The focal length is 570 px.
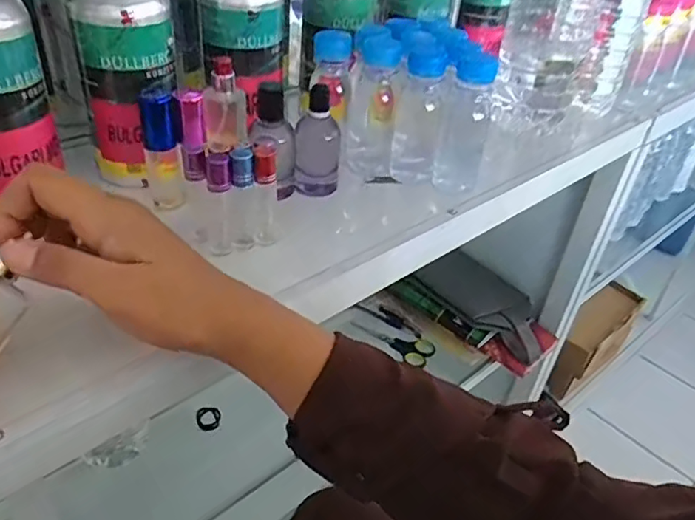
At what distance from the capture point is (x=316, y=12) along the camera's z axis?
0.531 meters

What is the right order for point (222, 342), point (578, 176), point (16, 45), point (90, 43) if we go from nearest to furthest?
point (222, 342), point (16, 45), point (90, 43), point (578, 176)

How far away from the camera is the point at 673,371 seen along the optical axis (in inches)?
60.57

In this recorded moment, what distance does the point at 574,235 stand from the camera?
81.3 centimetres

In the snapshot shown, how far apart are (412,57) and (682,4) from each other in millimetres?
767

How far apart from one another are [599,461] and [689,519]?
4.203 feet

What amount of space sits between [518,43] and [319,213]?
0.905 feet

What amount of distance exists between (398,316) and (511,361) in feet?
0.602

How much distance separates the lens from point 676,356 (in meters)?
1.619

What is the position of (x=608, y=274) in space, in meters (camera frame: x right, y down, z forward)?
(0.579, 0.032, 1.256)

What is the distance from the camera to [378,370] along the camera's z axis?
0.327m

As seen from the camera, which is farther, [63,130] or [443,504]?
[63,130]

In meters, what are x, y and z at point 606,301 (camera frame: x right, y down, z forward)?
(0.599, 0.097, 1.313)

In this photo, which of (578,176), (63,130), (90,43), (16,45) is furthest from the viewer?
(578,176)

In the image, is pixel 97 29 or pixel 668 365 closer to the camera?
pixel 97 29

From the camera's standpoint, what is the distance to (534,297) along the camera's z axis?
0.901m

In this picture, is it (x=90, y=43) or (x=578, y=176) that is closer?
(x=90, y=43)

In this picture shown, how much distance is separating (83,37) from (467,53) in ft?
0.969

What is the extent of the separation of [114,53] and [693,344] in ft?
5.760

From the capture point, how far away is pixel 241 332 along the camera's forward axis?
30.7cm

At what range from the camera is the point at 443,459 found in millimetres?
308

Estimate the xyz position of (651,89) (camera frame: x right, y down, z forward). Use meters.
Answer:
(0.596, -0.335, 1.114)

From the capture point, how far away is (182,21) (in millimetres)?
546
